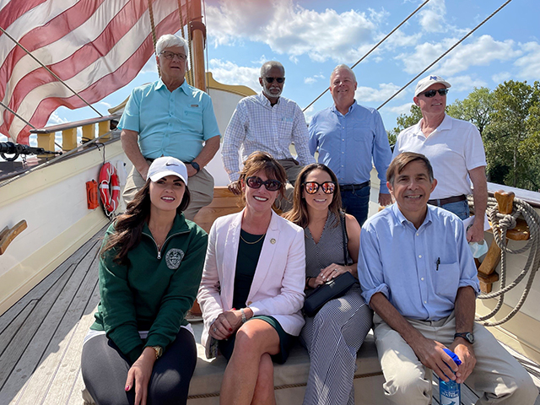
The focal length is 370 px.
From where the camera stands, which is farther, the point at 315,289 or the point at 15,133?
the point at 15,133

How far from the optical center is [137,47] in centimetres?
585

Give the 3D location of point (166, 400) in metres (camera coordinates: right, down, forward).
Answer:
(-0.37, 0.70, 1.31)

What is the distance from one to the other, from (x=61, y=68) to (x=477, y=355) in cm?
539

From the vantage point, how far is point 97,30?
516cm

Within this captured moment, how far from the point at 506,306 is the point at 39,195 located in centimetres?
399

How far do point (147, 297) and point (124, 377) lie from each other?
1.09 feet

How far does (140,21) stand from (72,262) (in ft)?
13.2

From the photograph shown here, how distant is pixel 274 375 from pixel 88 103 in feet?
16.7

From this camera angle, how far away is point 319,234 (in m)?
2.00

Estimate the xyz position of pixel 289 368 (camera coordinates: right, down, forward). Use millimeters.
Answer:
(87, 726, 1612)

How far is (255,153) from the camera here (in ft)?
6.00

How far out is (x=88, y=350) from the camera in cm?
145

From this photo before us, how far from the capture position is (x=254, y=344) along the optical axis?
147cm

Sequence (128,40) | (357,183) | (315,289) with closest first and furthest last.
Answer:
(315,289) < (357,183) < (128,40)

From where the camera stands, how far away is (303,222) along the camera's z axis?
2.01 m

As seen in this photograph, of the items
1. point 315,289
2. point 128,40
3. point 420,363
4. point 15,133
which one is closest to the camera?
point 420,363

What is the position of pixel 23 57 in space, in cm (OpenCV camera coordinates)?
(-279, -164, 416)

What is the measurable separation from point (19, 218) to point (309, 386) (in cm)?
278

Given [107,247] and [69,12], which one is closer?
[107,247]

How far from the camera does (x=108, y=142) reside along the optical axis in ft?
18.3

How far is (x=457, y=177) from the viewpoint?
2.34 metres

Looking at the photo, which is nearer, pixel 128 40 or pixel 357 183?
pixel 357 183
